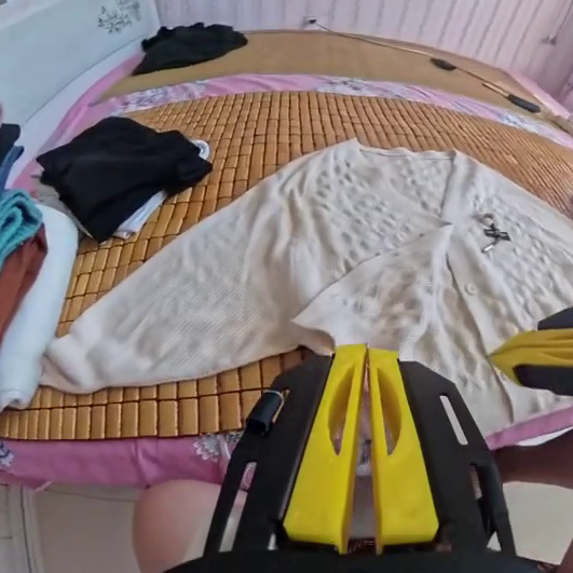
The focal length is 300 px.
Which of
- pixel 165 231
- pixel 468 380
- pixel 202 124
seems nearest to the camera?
pixel 468 380

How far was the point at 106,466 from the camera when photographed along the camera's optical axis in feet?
1.00

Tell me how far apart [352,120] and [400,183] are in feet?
0.91

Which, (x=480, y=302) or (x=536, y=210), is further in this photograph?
(x=536, y=210)

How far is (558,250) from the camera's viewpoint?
1.386 feet

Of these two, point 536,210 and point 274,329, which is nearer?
point 274,329

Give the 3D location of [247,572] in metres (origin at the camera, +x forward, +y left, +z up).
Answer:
(0.042, 0.011, -0.052)

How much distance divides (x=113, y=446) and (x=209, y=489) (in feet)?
0.43

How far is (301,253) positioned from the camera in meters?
0.41

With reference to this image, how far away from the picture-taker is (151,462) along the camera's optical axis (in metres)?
0.30

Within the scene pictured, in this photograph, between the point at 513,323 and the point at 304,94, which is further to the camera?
the point at 304,94

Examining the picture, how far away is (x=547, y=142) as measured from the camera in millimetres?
757

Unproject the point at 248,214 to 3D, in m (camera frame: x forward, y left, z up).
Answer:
(0.477, 0.060, 0.111)

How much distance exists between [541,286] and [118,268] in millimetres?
674

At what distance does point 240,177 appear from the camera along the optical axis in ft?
1.80

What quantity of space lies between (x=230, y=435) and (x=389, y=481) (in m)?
0.28

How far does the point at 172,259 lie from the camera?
43.6cm

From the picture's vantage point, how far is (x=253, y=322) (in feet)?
1.22

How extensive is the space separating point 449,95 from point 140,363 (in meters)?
1.18

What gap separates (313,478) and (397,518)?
0.075 feet

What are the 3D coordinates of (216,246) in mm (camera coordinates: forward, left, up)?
(442, 101, 58)

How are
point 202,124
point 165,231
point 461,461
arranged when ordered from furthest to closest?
point 202,124 → point 165,231 → point 461,461

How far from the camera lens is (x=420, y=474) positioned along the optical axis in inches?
2.34
